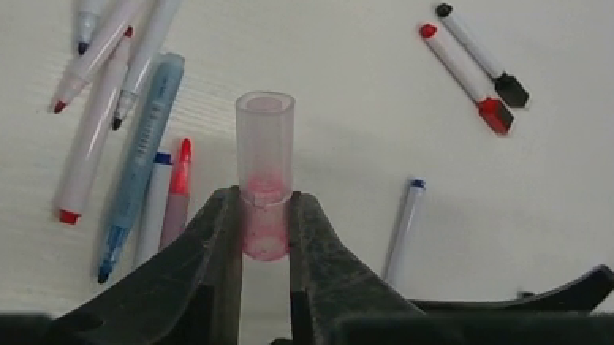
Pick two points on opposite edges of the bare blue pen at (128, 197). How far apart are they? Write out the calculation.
True size: about 10.6 cm
Edges: (102, 281), (173, 53)
Size in the image = sqrt((173 - 102)^2 + (281 - 53)^2) = 239 px
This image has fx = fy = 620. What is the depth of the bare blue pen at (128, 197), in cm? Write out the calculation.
Depth = focal length * true size / size in the image = 620 * 10.6 / 239 = 27.5 cm
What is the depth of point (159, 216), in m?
0.287
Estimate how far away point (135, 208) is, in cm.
27.3
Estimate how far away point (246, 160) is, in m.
0.139
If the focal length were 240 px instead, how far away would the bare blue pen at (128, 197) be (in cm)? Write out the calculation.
Depth = focal length * true size / size in the image = 240 * 10.6 / 239 = 10.6 cm
